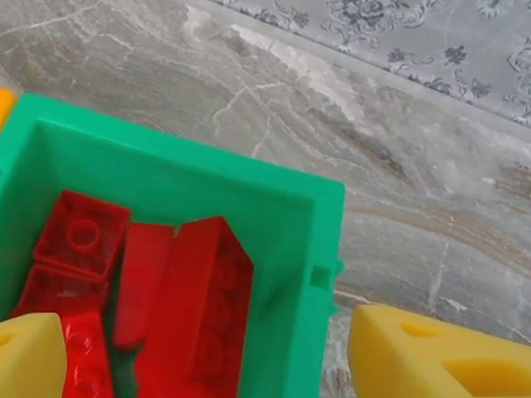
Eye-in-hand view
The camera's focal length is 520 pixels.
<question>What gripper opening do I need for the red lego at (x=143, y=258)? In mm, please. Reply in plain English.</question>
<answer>It measures about 15 mm.</answer>
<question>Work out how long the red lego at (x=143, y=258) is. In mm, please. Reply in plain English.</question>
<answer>Approximately 48 mm.</answer>
